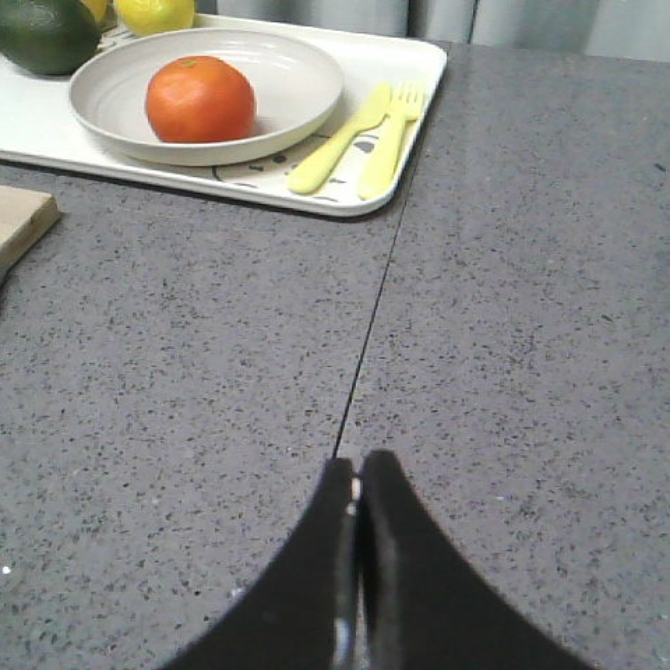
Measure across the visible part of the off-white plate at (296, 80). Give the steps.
Physical span ≈ 19.7 cm
Opposite edges: (69, 97), (338, 97)
Apparent span = 338 - 69 = 269 px
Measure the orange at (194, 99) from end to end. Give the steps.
Physical span ≈ 7.1 cm
Opposite edges: (145, 99), (254, 99)
Apparent span = 254 - 145 = 109 px
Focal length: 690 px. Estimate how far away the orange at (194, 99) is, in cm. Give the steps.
Distance from the camera = focal length * physical span / apparent span = 690 * 7.1 / 109 = 44.9 cm
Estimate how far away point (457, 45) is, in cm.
64.8
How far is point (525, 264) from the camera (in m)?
0.408
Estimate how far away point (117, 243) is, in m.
0.416
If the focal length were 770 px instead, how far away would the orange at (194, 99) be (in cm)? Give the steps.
Distance from the camera = focal length * physical span / apparent span = 770 * 7.1 / 109 = 50.2 cm
